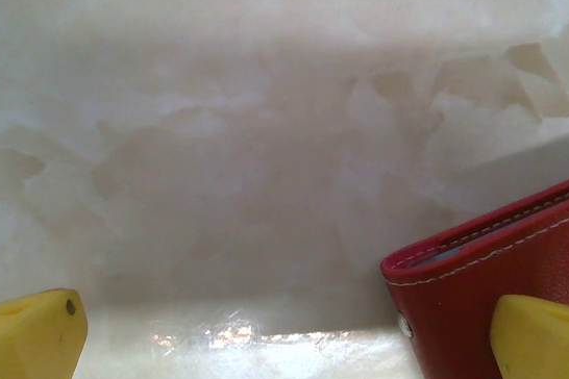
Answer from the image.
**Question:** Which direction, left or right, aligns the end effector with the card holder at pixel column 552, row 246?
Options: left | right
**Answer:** right

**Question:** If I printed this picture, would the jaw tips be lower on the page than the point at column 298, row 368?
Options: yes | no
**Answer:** no

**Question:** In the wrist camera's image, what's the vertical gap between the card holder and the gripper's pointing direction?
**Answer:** Up 0.5 inches

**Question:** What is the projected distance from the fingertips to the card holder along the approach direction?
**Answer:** 0.3 inches

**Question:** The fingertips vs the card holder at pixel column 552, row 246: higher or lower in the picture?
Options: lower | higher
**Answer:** lower

